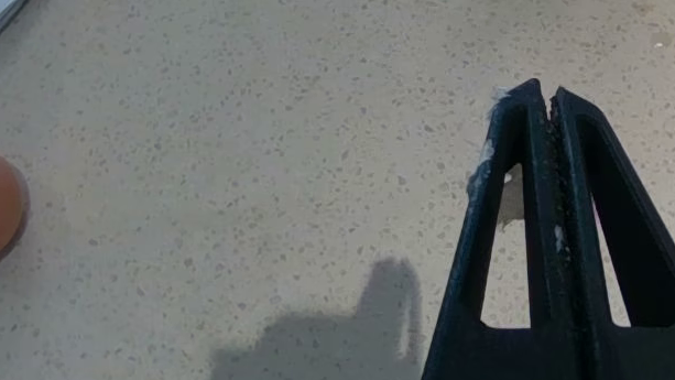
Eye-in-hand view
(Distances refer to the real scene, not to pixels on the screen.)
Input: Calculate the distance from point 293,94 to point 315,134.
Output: 1.2 inches
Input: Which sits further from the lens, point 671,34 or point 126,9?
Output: point 126,9
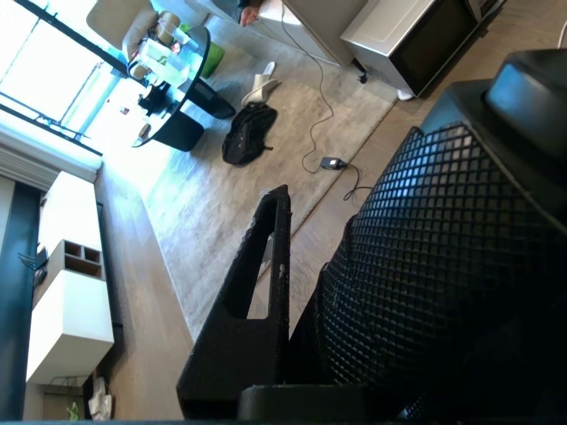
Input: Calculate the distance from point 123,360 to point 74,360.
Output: 11.1 inches
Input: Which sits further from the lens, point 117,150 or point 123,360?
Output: point 117,150
